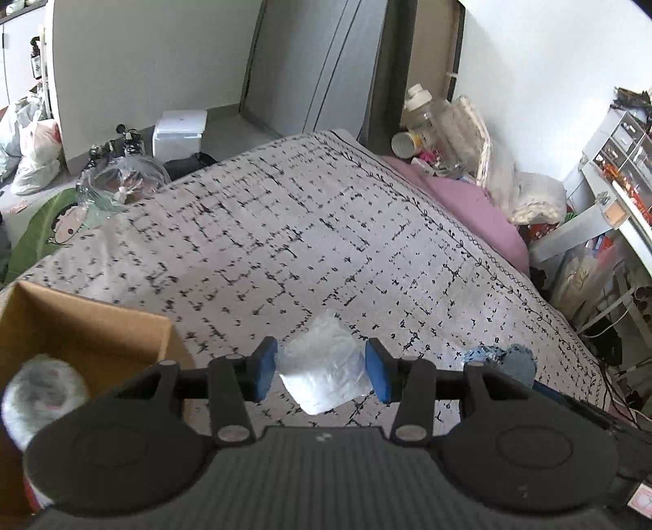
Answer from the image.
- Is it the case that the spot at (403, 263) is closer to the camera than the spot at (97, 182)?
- yes
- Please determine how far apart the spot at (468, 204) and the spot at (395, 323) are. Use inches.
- 13.2 in
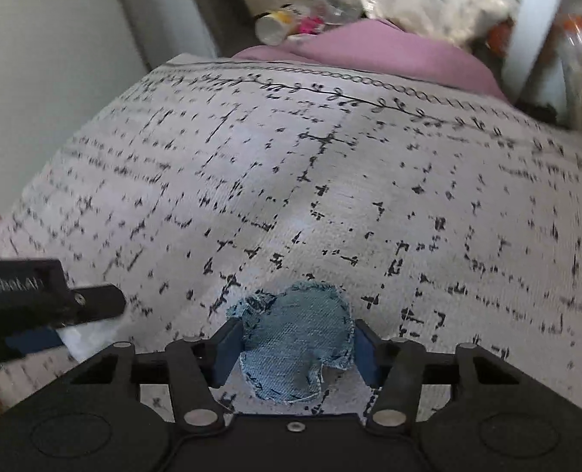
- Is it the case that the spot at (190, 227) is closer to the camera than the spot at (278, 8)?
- yes
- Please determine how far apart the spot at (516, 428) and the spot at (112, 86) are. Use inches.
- 59.4 in
